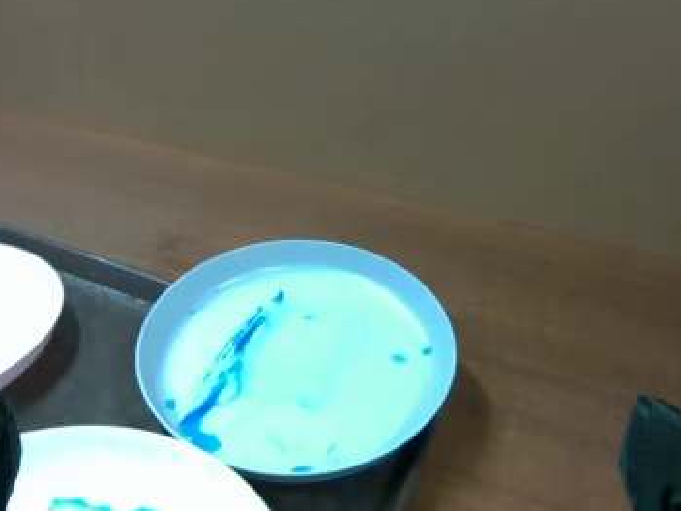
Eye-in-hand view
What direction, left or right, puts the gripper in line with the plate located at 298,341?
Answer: left
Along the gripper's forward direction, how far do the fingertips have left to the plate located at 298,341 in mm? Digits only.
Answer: 243
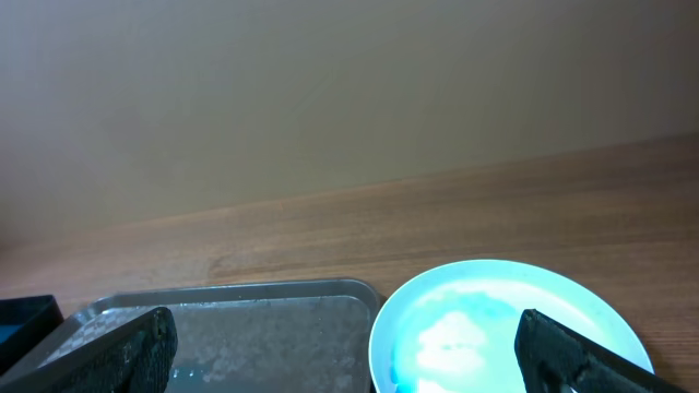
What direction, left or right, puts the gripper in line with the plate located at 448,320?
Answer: right
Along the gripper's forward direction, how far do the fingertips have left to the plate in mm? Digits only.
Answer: 164
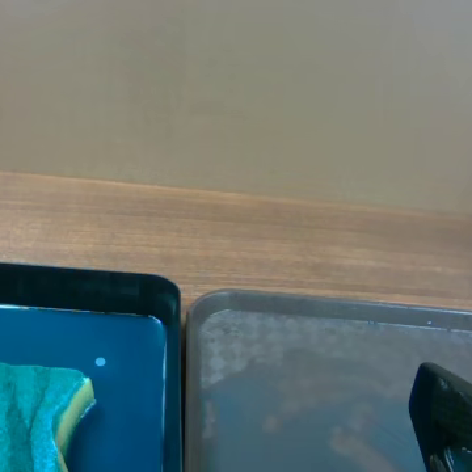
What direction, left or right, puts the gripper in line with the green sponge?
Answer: left
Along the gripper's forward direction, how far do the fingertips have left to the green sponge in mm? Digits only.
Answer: 113
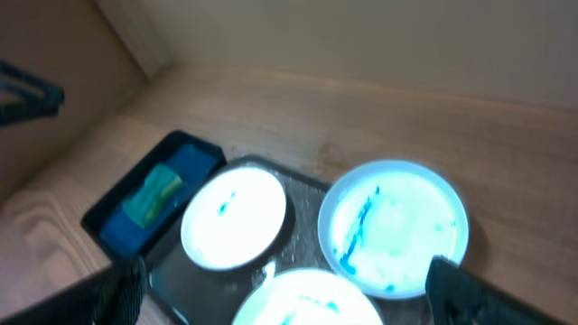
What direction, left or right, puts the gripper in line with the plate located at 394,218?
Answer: right
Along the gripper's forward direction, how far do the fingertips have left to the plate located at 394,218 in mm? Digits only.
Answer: 258
